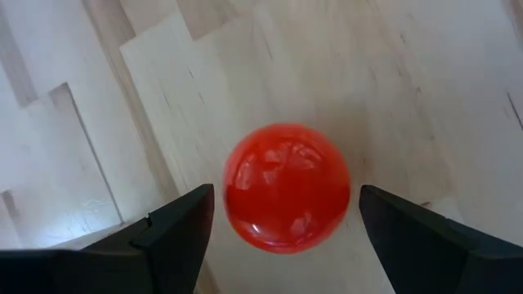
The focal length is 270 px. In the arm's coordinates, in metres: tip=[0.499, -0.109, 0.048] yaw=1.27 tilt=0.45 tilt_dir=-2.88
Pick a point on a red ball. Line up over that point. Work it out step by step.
Red ball: at (288, 186)
Going straight down, the gripper lands at: (288, 195)
Gap right in the picture ≈ 0.001 m
Gap up in the picture ≈ 0.004 m
Picture right, in the arm's axes = (cos(yaw), sin(yaw)) = (cos(1.27), sin(1.27)) = (0.296, 0.955)
Picture up, in the arm's axes = (-sin(yaw), cos(yaw)) = (-0.955, 0.296)
Move = gap right × picture right + gap up × picture up = 0.001 × (0.296, 0.955) + 0.004 × (-0.955, 0.296) = (-0.004, 0.002) m
Goal = tip + move = (0.499, -0.109) + (-0.004, 0.002) = (0.495, -0.107) m
Distance to move = √((-0.004)² + 0.002²) = 0.004 m
Already lined up (within 0.02 m)? 0.004 < 0.02, so yes
